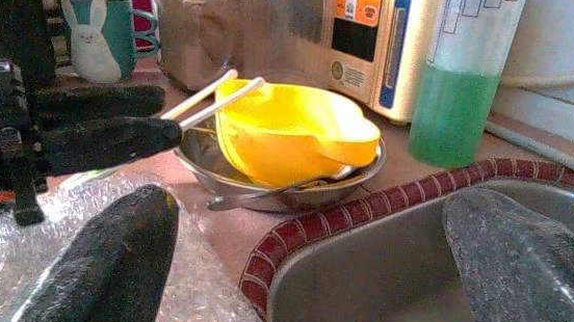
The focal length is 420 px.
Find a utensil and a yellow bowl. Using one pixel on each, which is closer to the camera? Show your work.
Utensil: at (220, 203), depth ≈ 28.8 cm
Yellow bowl: at (285, 134), depth ≈ 26.1 cm
Depths: 26.1 < 28.8
Answer: yellow bowl
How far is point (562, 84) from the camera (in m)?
0.43
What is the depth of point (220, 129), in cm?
28.7
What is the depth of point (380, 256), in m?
0.33
